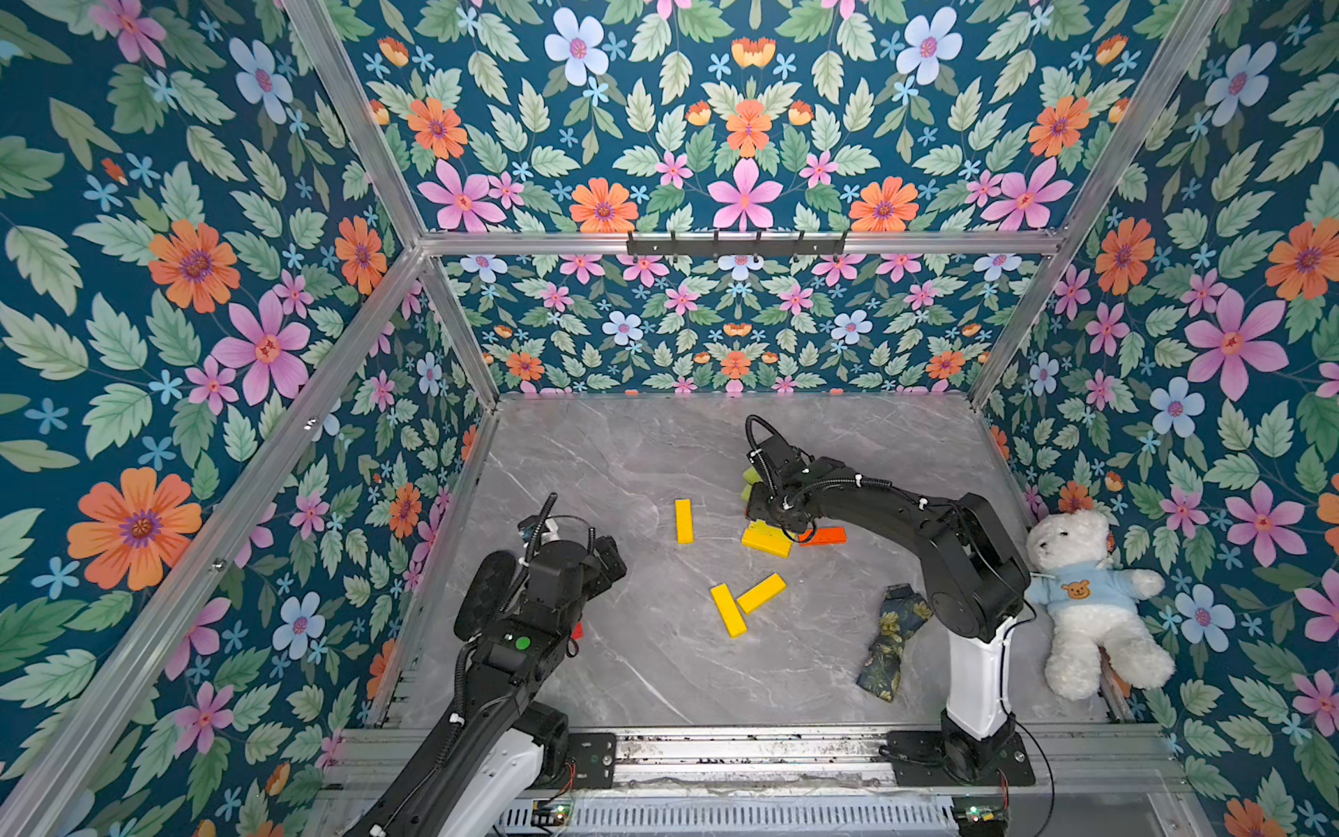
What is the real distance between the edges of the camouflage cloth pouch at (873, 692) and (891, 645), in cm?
7.8
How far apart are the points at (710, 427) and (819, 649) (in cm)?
52.8
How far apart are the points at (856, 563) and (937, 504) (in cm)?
42.0
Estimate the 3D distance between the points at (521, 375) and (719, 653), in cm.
78.4
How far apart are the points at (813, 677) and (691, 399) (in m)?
0.669
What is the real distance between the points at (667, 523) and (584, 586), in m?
0.319
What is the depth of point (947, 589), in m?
0.522
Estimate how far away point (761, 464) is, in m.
0.777
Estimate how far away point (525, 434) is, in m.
1.156
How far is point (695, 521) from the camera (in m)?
1.007
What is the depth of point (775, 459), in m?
0.775
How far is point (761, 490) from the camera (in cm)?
88.5
